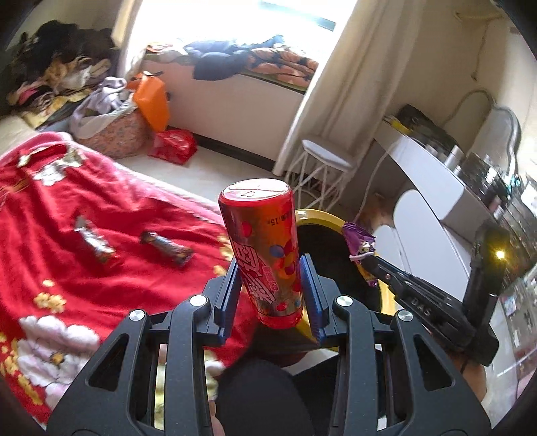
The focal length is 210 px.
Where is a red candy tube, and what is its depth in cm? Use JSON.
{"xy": [258, 208], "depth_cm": 8.0}
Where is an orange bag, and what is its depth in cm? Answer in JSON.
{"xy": [150, 90], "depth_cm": 103.6}
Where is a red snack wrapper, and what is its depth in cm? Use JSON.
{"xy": [172, 146], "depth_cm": 127.9}
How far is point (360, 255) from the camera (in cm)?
21.5
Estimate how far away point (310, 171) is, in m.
1.23
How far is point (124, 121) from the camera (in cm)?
99.5
